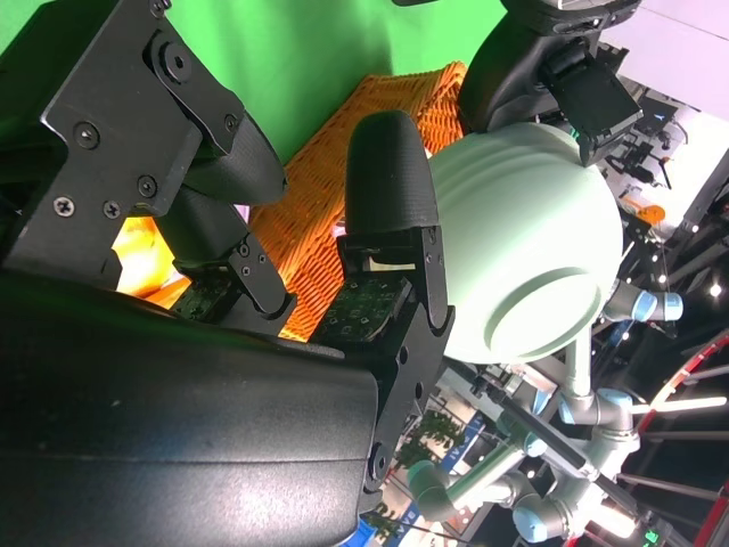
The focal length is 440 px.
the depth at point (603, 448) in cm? 154.8 cm.
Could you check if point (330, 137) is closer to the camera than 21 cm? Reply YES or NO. NO.
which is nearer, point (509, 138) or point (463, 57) Point (509, 138).
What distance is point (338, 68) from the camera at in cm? 40.3 cm.
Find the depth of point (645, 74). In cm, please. 232.9 cm.
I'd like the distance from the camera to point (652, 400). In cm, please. 492.5 cm.
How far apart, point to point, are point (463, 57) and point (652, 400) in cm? 557.2 cm.
